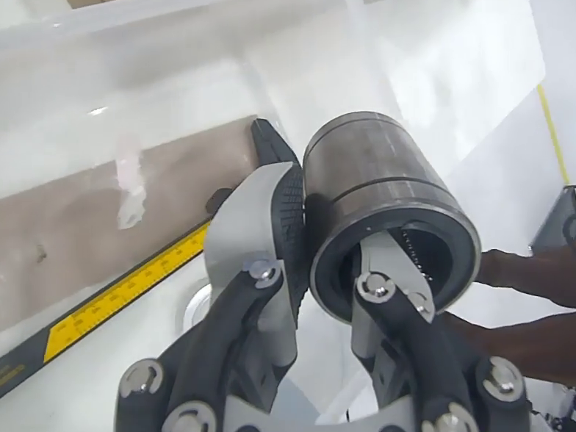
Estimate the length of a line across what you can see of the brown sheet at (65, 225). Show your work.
True size ≈ 5.8 cm
Opposite edges: (45, 184), (95, 283)
Size in the image = √((95 - 45)² + (283 - 184)²) = 111 px
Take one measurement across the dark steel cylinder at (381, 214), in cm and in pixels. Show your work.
True size ≈ 5.0 cm
Opposite edges: (306, 221), (460, 208)
Size in the image = √((460 - 306)² + (221 - 208)²) = 155 px
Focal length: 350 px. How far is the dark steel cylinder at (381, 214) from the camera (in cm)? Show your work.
Distance from the camera = focal length × true size / size in the image = 350 × 5.0 / 155 = 11.3 cm
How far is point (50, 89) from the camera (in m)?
0.177
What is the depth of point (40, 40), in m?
0.102
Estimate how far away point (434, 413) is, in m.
0.061
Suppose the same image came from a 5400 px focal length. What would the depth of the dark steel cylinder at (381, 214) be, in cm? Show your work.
Distance from the camera = focal length × true size / size in the image = 5400 × 5.0 / 155 = 174.2 cm
